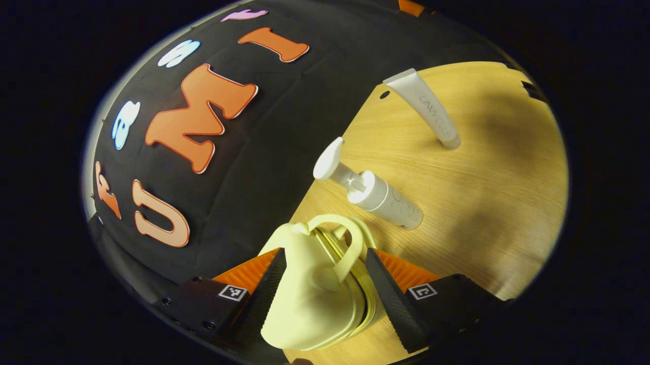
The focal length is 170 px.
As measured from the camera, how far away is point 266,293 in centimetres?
8.2

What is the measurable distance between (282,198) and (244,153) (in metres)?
0.23

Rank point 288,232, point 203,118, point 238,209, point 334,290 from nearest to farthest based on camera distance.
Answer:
1. point 334,290
2. point 288,232
3. point 203,118
4. point 238,209

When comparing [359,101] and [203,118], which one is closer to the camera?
[203,118]

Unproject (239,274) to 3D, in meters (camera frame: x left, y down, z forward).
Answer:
(0.060, 0.071, 0.088)

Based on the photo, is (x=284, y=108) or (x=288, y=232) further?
(x=284, y=108)

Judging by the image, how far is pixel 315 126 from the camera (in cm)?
57.0

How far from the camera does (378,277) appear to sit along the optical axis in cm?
10.3

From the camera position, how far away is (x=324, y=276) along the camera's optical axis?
0.550ft

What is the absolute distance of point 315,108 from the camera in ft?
1.78

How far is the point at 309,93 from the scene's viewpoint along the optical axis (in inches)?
20.16

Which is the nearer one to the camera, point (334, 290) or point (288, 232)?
point (334, 290)

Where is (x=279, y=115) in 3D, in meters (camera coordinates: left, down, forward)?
(0.155, -0.274, 0.496)

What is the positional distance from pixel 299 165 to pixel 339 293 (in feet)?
1.66

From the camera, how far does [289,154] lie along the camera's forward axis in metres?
0.56

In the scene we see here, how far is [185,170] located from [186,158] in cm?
4.5

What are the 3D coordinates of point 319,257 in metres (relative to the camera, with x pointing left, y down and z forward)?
(0.006, 0.116, 0.211)

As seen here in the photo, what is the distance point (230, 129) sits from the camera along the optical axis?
0.44 m

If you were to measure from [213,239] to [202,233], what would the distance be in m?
0.05

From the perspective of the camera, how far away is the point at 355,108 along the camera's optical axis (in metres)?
0.61

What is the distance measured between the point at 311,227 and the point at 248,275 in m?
0.19

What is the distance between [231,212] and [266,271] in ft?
1.70

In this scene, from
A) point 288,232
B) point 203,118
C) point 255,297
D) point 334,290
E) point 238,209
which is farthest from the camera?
point 238,209
